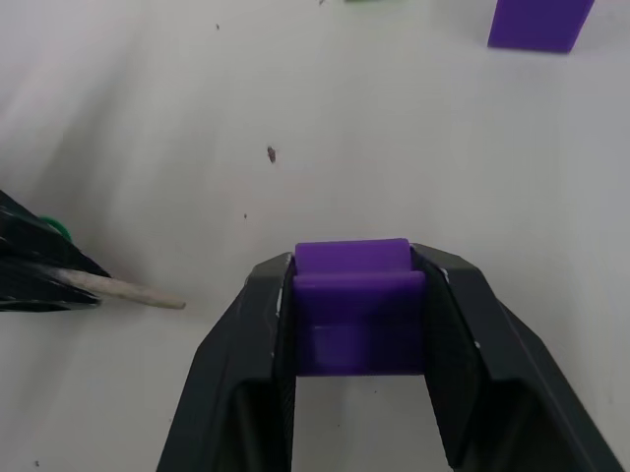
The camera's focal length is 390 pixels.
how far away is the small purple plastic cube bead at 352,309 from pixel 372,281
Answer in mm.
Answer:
8 millimeters
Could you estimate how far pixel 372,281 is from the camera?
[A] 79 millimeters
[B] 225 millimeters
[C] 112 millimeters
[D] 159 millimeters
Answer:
[A] 79 millimeters
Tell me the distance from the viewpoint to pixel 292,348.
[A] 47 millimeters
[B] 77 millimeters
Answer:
[B] 77 millimeters
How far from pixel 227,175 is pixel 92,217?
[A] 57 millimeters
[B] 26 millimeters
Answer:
[A] 57 millimeters
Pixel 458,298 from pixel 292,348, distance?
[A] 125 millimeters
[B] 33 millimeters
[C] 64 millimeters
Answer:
[B] 33 millimeters
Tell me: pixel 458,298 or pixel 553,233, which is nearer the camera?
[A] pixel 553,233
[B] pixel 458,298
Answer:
[B] pixel 458,298
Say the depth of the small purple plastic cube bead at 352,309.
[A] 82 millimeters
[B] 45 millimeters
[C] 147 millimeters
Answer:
[A] 82 millimeters
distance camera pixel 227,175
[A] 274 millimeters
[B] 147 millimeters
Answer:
[B] 147 millimeters
